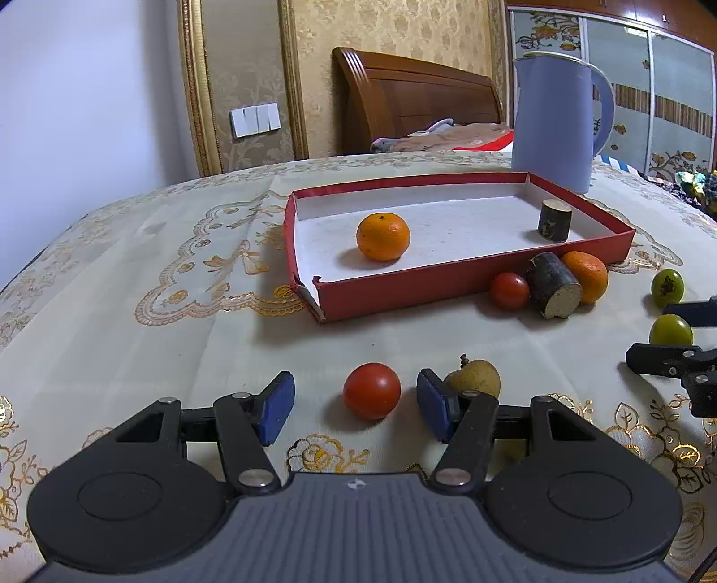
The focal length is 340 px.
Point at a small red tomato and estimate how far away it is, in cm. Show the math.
Position in the image: (509, 290)
Edges: (509, 272), (509, 311)
Size in the image = 311 − 272 = 39 px
True size ≈ 2.5 cm
Depth = focal length × true size / size in the image = 340 × 2.5 / 39 = 21.8 cm
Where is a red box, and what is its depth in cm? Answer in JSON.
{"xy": [448, 287], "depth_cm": 21.5}
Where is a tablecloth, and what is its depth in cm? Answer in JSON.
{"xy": [135, 269], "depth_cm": 30.3}
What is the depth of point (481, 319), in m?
0.21
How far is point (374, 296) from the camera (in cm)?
20.4
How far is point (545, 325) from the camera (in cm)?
19.7
